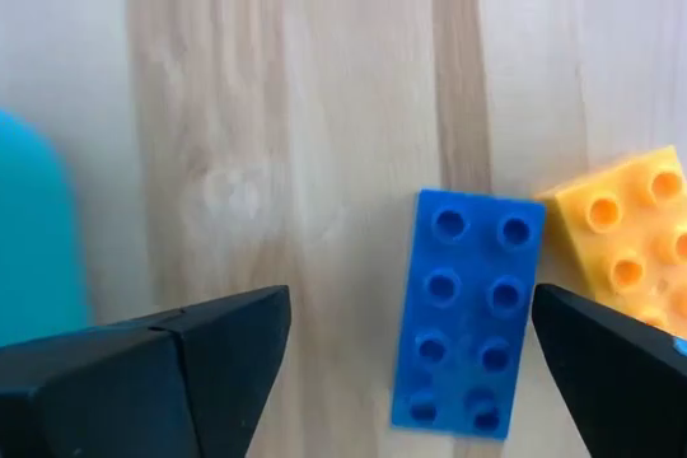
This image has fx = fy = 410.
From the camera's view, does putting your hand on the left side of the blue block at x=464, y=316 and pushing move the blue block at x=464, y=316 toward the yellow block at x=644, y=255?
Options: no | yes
yes

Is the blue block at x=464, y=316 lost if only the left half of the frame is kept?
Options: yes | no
yes

